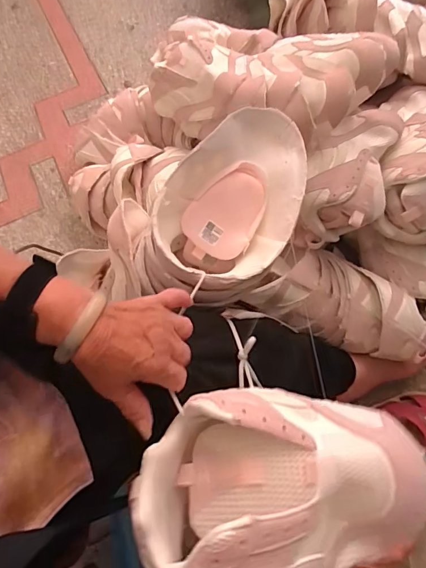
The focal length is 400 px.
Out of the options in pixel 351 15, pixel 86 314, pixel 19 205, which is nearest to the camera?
pixel 86 314

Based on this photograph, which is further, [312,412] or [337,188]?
[337,188]

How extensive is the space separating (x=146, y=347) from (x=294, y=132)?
32.1 centimetres

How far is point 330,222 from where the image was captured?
64.2 centimetres

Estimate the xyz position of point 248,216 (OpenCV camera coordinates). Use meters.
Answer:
(0.042, -0.090, 0.500)

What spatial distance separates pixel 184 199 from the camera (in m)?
0.487

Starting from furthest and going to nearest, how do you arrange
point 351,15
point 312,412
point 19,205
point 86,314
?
point 19,205 > point 351,15 > point 312,412 > point 86,314

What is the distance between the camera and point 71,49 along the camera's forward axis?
0.967m

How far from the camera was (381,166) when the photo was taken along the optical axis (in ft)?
2.106

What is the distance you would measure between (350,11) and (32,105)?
74.4 centimetres

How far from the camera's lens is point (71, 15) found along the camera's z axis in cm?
99.3

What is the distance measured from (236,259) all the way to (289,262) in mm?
202

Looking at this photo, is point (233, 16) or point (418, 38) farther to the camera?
point (233, 16)

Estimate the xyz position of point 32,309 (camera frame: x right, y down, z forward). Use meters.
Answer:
(-0.141, 0.016, 0.309)

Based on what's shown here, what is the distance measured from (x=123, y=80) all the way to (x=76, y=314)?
0.830m

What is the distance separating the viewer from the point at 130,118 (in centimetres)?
76.1

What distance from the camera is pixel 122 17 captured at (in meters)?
0.984

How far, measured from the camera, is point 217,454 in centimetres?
37.7

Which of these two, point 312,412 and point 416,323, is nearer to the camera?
point 312,412

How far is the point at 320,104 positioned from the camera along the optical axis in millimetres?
562

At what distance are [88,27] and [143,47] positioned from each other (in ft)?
0.590

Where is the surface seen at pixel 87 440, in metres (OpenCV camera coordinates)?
(-0.121, 0.141, 0.408)

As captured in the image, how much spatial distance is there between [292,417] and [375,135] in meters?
0.459
